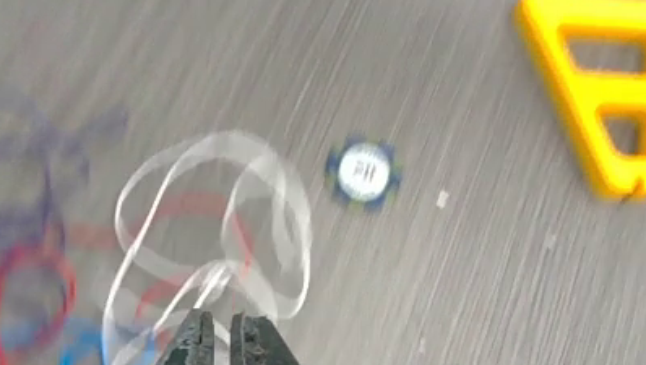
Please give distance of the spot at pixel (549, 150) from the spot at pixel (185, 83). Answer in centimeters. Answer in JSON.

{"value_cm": 20.6}

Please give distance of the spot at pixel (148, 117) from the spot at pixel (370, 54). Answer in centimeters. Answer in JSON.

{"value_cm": 13.2}

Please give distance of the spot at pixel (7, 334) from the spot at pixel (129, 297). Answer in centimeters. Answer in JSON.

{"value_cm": 5.8}

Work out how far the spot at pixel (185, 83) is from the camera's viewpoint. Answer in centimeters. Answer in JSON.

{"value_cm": 37.8}

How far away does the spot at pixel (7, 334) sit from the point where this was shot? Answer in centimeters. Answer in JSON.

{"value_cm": 30.5}

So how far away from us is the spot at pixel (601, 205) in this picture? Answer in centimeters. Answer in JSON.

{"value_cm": 40.3}

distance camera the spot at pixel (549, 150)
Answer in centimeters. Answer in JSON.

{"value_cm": 41.1}

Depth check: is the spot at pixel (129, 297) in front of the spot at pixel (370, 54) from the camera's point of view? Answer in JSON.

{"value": true}

